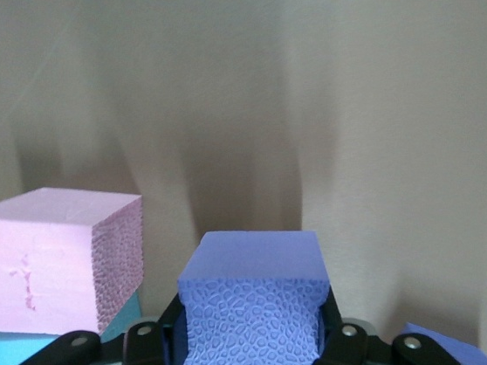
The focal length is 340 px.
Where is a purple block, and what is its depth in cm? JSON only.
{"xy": [254, 287], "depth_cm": 12.9}
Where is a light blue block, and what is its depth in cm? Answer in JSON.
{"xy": [14, 347], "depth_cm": 16.8}
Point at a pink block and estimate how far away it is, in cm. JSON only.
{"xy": [70, 244], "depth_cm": 15.8}
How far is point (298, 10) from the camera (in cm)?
19.1
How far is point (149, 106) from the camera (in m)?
0.202
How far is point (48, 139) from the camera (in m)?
0.206
